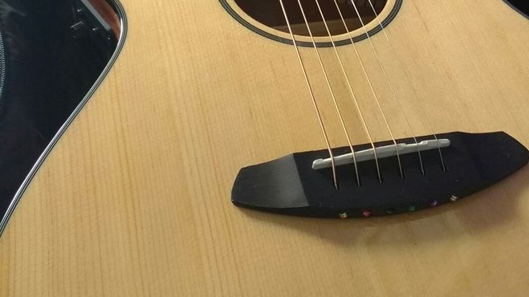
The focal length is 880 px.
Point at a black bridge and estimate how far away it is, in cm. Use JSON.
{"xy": [379, 176], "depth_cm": 44.3}
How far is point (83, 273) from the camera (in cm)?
40.2
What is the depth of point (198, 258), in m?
0.410
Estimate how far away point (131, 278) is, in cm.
40.2
